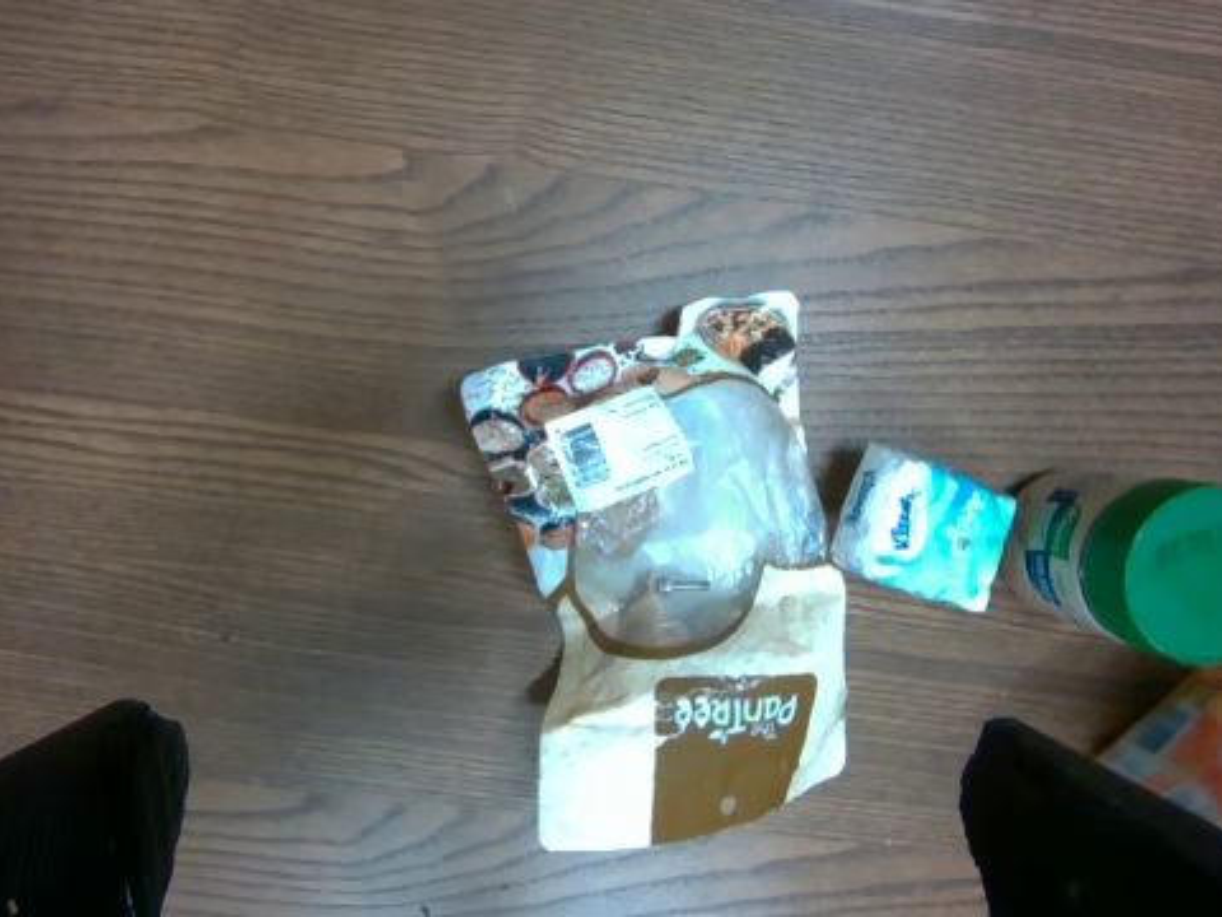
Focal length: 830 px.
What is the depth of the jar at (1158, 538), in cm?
30.1
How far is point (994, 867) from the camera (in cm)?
8.9
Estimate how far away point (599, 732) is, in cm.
32.0
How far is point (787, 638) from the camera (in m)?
0.337
